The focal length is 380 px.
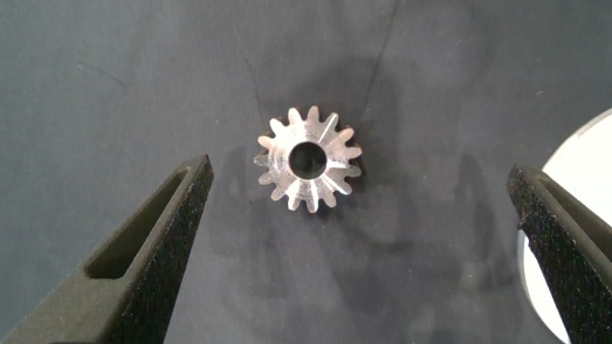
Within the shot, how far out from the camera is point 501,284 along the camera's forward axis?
0.18 meters

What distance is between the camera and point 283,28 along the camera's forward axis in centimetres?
16.5

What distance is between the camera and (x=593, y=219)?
0.09m

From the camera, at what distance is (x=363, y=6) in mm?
161

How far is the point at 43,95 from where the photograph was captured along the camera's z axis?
0.578ft

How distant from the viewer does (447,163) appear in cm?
17.1

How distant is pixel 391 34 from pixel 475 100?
0.155 feet

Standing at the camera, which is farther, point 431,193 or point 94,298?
point 431,193

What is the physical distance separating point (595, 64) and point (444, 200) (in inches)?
3.50

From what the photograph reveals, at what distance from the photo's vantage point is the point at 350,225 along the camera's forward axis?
17.9cm

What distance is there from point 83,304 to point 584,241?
0.348 ft

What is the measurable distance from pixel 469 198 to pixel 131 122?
0.16m

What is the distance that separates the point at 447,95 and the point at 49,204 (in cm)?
19.1

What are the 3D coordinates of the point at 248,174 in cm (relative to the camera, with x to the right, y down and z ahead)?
(-2.6, 0.1, 17.7)

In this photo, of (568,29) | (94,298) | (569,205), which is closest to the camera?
(94,298)

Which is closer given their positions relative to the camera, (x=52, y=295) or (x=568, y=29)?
(x=52, y=295)

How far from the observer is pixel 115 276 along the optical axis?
0.269ft

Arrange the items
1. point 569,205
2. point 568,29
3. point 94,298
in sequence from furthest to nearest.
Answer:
point 568,29 > point 569,205 > point 94,298

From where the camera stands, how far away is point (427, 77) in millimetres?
165

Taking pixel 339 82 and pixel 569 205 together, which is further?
pixel 339 82

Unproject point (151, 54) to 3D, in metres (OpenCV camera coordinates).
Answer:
(-0.067, -0.051, 0.170)

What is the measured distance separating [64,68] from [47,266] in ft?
0.32

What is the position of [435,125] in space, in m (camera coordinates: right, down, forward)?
(0.059, -0.021, 0.169)
